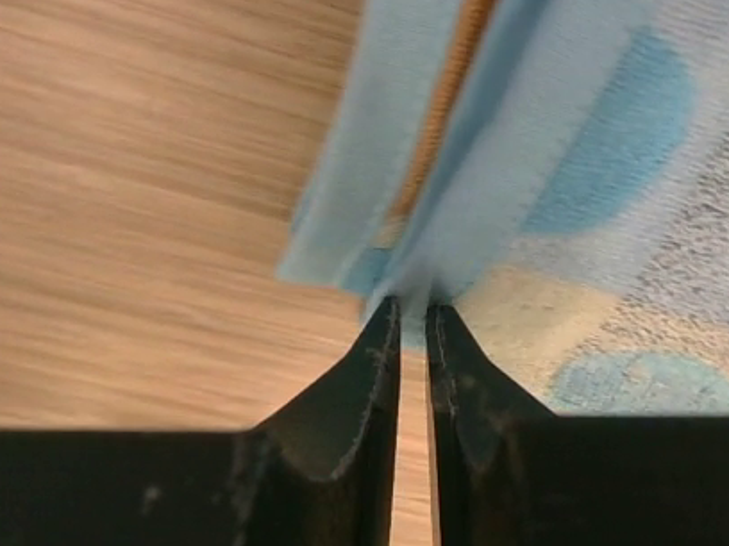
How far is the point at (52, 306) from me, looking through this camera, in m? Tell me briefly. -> The point at (52, 306) sits about 0.163 meters away.
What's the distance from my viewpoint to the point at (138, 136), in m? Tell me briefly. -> About 0.140 meters from the camera.
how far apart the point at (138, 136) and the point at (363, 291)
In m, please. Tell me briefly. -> Around 0.055 meters.
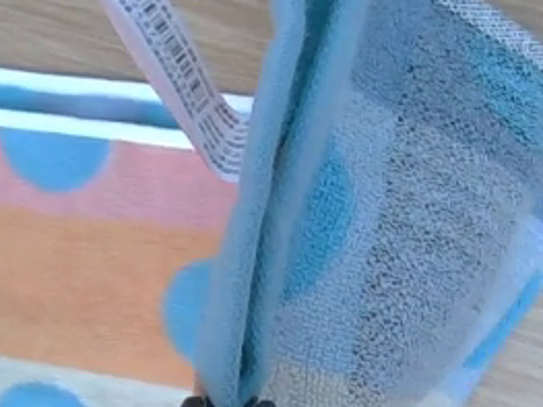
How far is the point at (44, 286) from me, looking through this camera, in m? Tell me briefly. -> The point at (44, 286) sits about 0.317 meters away.
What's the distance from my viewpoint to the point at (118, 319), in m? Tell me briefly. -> About 0.315 meters from the camera.
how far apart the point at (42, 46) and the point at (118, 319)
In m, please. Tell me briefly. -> Around 0.107 meters.
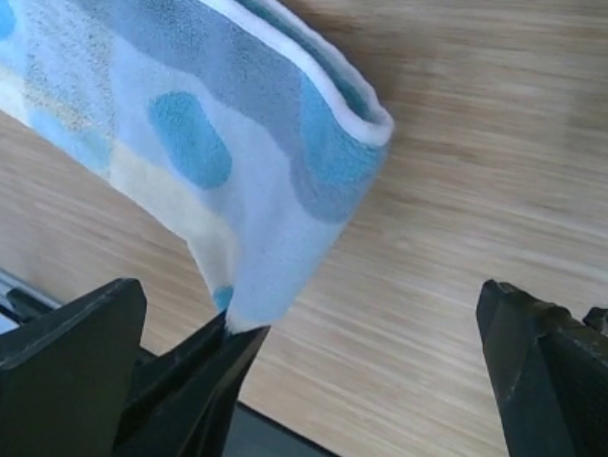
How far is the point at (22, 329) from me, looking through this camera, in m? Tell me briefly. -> The point at (22, 329) sits about 0.104 meters away.
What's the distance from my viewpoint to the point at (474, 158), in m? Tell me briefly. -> About 0.194 meters from the camera.
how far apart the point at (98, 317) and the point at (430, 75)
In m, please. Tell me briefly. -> Around 0.124 meters.
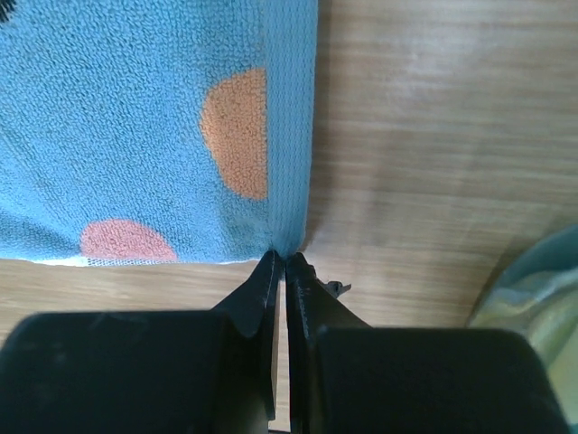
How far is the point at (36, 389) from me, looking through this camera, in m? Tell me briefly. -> The point at (36, 389) sits about 0.030 meters away.
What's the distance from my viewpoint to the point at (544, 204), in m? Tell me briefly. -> About 0.124 meters from the camera.
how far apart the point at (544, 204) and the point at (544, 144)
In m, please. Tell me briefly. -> Around 0.026 meters.
